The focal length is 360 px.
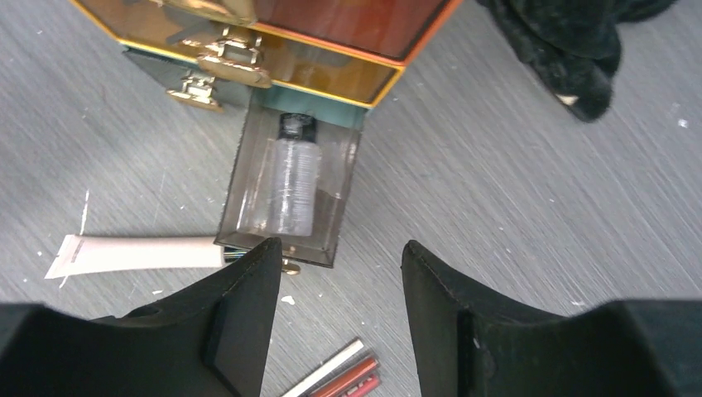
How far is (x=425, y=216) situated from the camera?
319mm

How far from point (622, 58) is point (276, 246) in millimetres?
389

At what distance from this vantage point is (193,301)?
0.081 metres

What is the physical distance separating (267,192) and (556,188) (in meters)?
0.265

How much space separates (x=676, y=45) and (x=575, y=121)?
0.430ft

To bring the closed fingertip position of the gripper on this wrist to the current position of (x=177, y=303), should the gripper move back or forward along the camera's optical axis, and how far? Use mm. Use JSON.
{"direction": "back", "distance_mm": 70}

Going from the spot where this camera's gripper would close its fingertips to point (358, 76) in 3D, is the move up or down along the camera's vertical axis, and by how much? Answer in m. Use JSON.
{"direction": "up", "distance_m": 0.086}

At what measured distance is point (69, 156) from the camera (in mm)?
281

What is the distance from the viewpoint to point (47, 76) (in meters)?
0.279

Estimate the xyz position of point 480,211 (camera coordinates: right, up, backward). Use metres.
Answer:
(0.122, -0.008, -0.325)

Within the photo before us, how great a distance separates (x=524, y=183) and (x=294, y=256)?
22.3 cm

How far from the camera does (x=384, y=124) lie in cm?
31.3

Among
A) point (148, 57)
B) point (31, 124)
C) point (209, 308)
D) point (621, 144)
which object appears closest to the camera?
point (209, 308)

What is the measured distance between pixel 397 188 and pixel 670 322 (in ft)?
0.932

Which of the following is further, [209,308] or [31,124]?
[31,124]

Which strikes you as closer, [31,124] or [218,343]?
[218,343]

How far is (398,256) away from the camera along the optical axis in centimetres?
31.5

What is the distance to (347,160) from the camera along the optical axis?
0.989ft

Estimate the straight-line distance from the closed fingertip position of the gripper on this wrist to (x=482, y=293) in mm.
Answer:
71

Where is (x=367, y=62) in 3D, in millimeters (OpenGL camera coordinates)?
(10, 67, -170)

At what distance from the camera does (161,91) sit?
0.952ft

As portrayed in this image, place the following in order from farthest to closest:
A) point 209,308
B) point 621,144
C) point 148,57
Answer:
point 621,144
point 148,57
point 209,308

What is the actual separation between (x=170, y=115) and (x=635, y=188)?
1.414 ft

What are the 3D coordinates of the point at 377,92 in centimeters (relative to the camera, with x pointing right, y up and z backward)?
(1.8, 6.4, -20.7)

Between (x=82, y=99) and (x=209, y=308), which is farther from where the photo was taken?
(x=82, y=99)

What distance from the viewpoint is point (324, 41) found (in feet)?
0.516

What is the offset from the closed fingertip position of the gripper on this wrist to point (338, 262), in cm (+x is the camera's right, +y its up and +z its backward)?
(-0.4, -3.3, -15.9)
